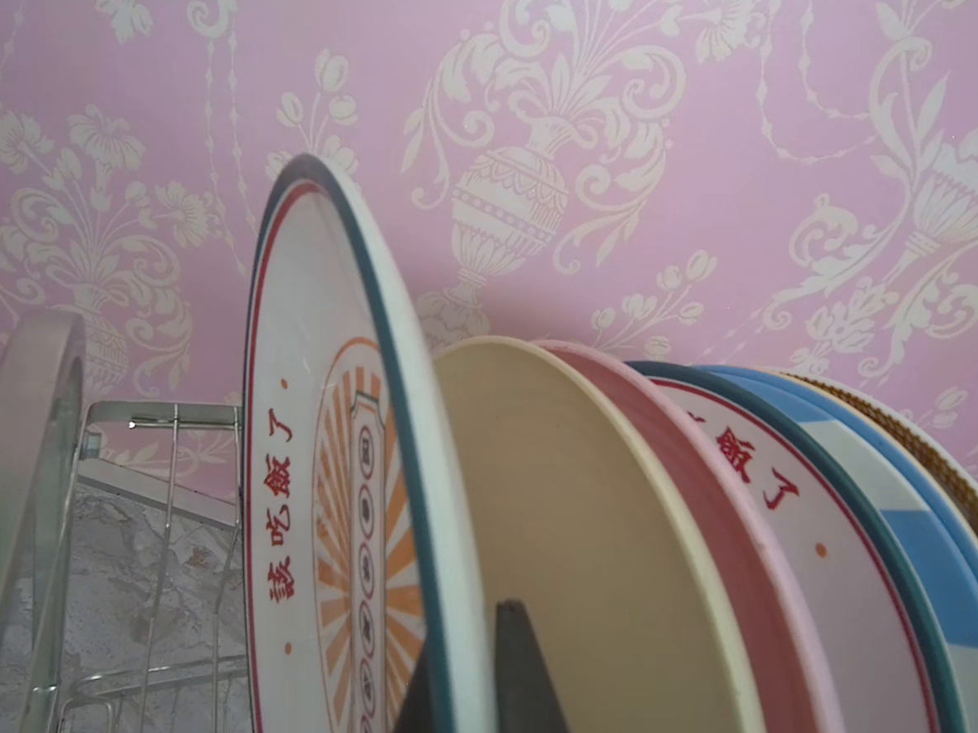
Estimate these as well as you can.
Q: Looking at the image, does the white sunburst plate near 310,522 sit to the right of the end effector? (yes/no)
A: No.
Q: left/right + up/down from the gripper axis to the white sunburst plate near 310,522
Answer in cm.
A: left 5.4, down 5.1
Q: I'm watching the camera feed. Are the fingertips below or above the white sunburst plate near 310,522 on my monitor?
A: Below.
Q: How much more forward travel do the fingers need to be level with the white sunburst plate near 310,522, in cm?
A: 7.5
